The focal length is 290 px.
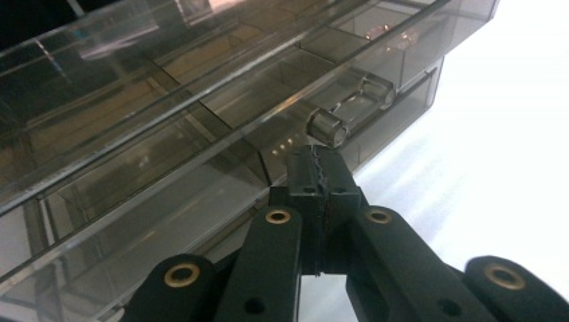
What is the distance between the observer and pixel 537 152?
18.0 cm

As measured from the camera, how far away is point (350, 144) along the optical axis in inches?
6.58

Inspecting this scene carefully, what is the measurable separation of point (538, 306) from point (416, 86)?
161 millimetres

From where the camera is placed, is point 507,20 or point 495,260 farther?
point 507,20

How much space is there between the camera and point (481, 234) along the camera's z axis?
0.501 ft

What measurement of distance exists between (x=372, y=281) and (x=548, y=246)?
0.451 ft

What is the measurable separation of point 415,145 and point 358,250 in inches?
5.98

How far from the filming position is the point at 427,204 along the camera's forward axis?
0.553 ft

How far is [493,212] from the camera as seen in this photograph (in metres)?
0.159

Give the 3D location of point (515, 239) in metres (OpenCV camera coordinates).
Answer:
(0.119, 0.040, 0.148)

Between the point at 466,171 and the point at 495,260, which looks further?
the point at 466,171

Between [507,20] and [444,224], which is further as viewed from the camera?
[507,20]

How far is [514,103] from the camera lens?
20.9 cm

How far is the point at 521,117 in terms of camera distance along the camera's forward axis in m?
0.200

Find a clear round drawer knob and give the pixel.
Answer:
[328, 128]

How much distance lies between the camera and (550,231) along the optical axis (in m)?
0.148

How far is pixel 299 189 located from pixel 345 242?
0.019 m

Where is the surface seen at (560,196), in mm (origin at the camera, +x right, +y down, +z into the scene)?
(152, 19, 159)
